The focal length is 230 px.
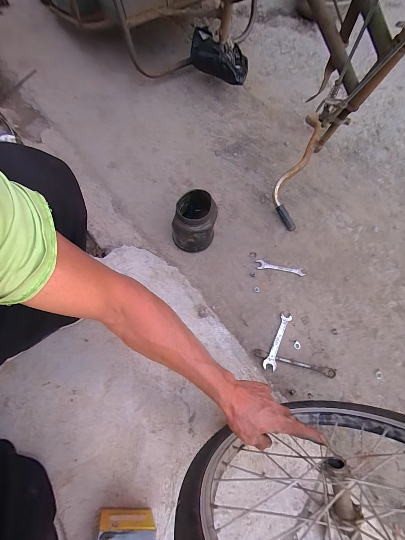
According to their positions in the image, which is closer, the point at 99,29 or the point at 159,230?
the point at 159,230

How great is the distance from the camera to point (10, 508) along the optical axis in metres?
0.354

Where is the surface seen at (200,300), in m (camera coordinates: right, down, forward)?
(-0.006, 0.094, 0.723)

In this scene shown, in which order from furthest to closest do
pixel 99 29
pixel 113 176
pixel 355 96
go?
pixel 99 29
pixel 113 176
pixel 355 96

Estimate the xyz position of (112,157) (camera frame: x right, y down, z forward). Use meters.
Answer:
(-0.357, -0.446, 0.928)

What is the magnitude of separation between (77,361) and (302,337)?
613 millimetres

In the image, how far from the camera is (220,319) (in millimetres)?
709

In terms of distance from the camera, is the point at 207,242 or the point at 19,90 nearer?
the point at 207,242

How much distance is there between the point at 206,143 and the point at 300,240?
0.555 meters

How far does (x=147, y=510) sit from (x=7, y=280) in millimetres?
535

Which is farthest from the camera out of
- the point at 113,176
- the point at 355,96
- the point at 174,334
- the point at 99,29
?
the point at 99,29

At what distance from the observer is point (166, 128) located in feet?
3.216

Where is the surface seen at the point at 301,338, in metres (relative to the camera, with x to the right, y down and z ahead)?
(0.294, 0.203, 0.692)

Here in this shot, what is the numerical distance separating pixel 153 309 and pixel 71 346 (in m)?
0.359

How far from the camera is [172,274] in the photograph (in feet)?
2.439

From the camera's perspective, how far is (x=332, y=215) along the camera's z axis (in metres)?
0.870

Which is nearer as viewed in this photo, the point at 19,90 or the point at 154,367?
the point at 154,367

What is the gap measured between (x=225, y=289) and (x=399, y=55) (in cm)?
70.8

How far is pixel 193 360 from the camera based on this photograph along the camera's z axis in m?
0.366

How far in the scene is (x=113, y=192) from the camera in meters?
0.863

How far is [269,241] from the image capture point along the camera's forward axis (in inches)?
32.19

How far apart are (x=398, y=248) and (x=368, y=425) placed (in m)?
0.626

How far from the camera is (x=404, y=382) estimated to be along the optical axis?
65.9 centimetres
